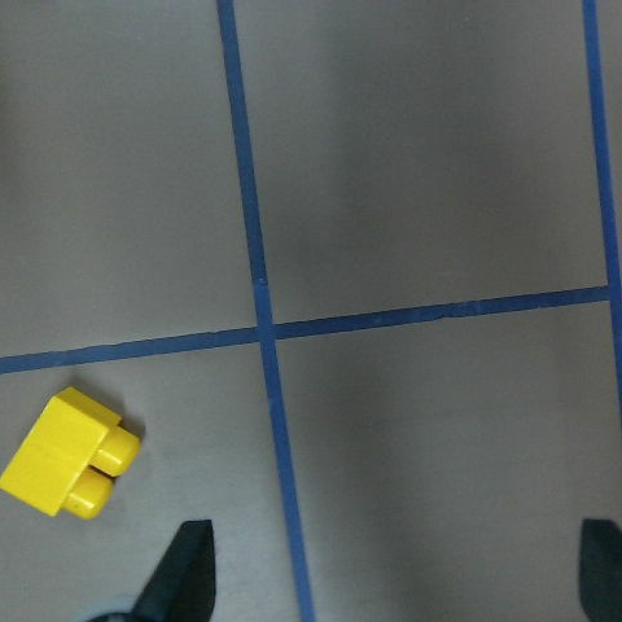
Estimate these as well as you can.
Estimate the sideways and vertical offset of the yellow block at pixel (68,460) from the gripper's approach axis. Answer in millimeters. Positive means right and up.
[-181, -50]
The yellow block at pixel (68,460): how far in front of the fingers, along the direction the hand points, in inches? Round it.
7
